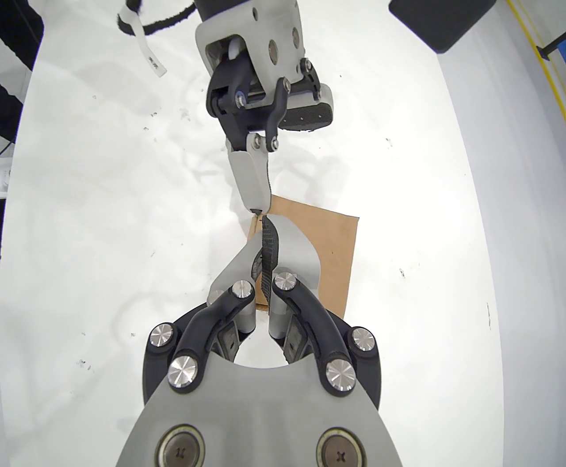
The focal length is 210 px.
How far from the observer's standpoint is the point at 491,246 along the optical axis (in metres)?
0.30

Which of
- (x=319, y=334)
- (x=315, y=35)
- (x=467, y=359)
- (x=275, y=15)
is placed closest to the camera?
(x=319, y=334)

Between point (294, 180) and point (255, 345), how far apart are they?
0.620 ft

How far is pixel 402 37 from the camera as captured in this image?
0.33 meters

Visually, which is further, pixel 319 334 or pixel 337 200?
pixel 337 200

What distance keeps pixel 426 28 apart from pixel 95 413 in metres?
0.38

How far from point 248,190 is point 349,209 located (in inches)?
6.32

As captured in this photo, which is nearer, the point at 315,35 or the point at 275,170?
the point at 275,170

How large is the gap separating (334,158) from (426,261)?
7.04 inches

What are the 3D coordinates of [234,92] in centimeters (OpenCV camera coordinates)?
(-1.8, -7.1, 11.1)

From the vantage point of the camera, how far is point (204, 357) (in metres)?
0.06

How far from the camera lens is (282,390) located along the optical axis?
56mm

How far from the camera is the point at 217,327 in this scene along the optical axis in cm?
7.3

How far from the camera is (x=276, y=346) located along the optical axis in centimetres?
22.6

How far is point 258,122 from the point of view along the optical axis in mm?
130

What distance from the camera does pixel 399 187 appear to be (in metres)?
0.28

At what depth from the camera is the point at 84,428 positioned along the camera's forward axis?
190 mm

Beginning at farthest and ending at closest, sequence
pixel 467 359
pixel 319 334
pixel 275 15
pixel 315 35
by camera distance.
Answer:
pixel 315 35 > pixel 467 359 > pixel 275 15 > pixel 319 334

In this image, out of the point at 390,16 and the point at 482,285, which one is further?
the point at 390,16

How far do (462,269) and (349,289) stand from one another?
6.69 inches

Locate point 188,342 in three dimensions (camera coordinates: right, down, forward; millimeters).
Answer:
(-24, 35, 65)

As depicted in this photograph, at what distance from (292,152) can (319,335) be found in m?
0.24

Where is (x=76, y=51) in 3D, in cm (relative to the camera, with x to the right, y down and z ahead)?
(-24.0, -22.4, 25.3)
